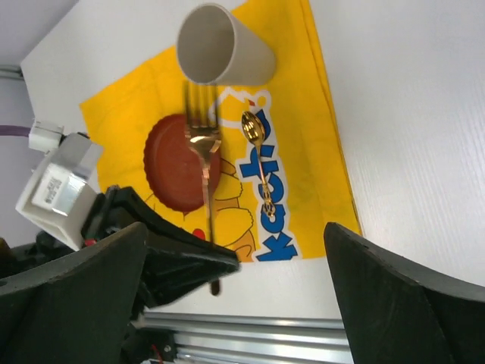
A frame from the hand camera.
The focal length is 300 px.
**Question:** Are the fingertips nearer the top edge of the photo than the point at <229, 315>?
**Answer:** Yes.

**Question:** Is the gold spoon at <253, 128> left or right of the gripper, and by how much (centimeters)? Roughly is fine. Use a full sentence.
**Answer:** Centering the tool tip on the gold spoon at <253, 128> calls for a sideways translation of 2cm to the right.

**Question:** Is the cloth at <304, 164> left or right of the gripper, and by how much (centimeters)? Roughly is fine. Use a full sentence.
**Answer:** Centering the tool tip on the cloth at <304, 164> calls for a sideways translation of 9cm to the right.

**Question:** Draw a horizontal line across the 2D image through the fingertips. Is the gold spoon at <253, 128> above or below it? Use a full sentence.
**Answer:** In the 2D image, the gold spoon at <253, 128> is above the fingertips.

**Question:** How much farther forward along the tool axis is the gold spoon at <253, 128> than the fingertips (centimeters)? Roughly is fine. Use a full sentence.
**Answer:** Along the tool axis, the gold spoon at <253, 128> sits beyond the tool tip by 27cm.

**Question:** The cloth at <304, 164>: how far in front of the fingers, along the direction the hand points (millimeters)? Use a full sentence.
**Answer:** Measured along the approach axis, the fingertips are short of the cloth at <304, 164> by 212mm.

